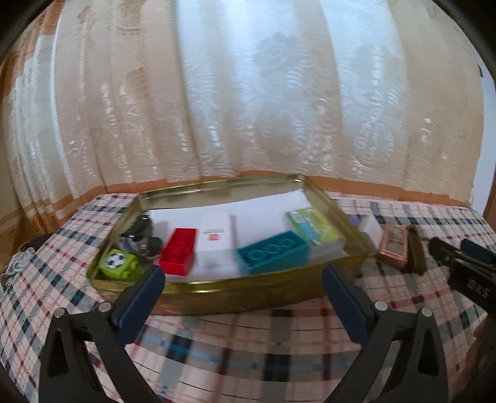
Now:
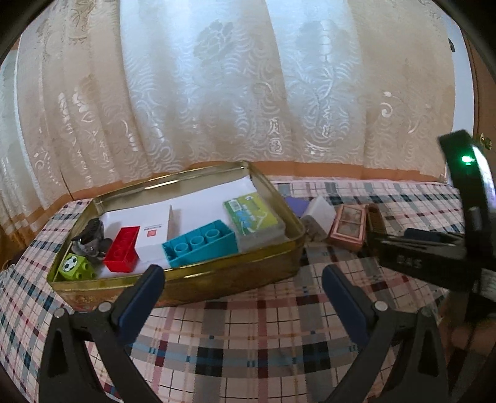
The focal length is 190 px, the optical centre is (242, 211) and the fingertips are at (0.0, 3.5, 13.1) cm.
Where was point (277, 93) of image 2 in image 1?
[335, 111]
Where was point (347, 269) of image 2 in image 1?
[392, 283]
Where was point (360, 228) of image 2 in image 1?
[404, 247]
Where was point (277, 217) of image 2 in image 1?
[338, 231]
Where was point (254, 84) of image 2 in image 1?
[315, 101]
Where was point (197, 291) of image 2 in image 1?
[266, 299]
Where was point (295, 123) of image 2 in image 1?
[346, 142]
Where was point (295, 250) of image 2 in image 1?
[357, 264]
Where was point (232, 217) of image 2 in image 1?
[296, 228]
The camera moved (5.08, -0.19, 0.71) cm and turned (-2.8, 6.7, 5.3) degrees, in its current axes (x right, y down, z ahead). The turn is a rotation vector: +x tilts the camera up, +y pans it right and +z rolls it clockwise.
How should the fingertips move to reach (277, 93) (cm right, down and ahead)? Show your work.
Match in image 1: (335, 111)
Lens distortion: too large to triangulate
Depth by eye ≈ 24.9 cm
Right of the camera ≈ 5.3 cm
Down from the camera ≈ -18.4 cm
From the fingertips = (right, down, depth) − fingertips = (5.3, -18.4, 24.9) − (0.0, 3.5, 13.1) = (5.3, -21.9, 11.8) cm
If I closed now, would that point be between the fingertips? no
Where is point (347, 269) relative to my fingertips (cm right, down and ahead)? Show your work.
Match in image 1: (392, 283)
Lens distortion: too large to triangulate
Depth by eye ≈ 17.5 cm
Right of the camera ≈ 11.2 cm
Down from the camera ≈ 6.2 cm
From the fingertips = (right, down, depth) − fingertips = (11.2, 6.2, 17.5) − (0.0, 3.5, 13.1) = (11.2, 2.7, 4.4) cm
If I closed now, would that point be between the fingertips? no
